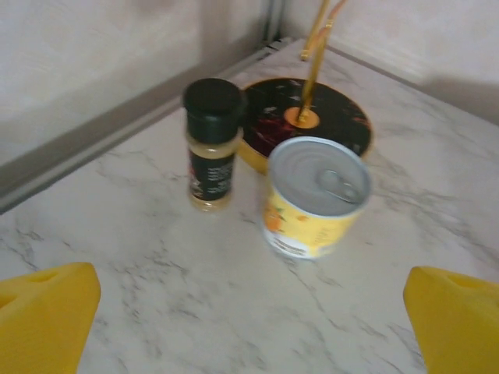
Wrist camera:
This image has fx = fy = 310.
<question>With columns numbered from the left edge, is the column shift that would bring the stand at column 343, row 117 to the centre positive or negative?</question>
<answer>negative</answer>
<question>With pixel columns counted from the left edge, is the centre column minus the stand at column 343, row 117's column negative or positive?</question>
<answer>negative</answer>
